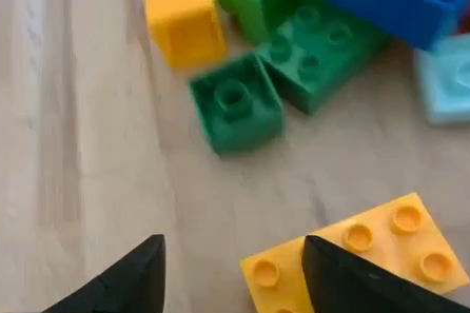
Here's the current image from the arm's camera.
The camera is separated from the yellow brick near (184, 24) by 0.154 meters.
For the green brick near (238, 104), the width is 0.032 meters.
